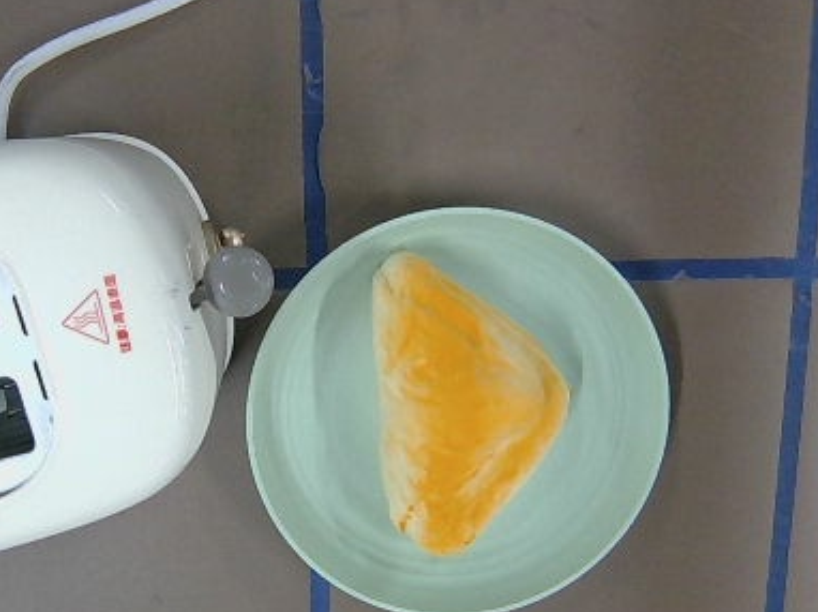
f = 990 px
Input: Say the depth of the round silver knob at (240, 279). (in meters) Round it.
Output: about 0.33m
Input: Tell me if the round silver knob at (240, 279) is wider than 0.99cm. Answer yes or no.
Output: yes
